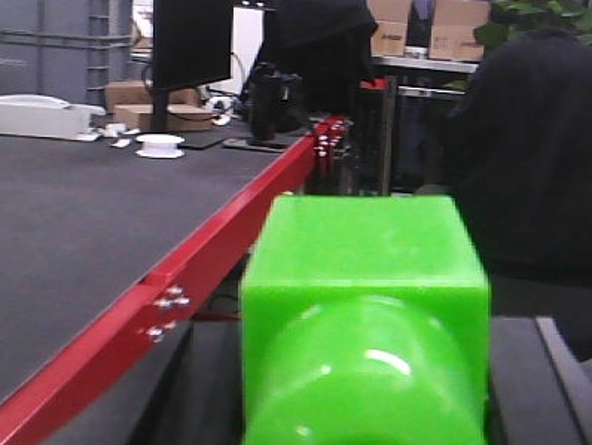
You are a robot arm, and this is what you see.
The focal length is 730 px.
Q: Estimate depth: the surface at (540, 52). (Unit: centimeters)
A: 213.8 cm.
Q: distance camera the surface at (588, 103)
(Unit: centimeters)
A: 208.6 cm.
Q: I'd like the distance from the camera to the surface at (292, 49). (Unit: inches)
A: 95.4 in.
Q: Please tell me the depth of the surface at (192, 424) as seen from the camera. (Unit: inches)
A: 3.7 in.
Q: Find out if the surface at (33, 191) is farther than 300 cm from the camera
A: No.
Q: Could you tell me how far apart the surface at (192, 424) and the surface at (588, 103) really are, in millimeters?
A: 2207 mm.
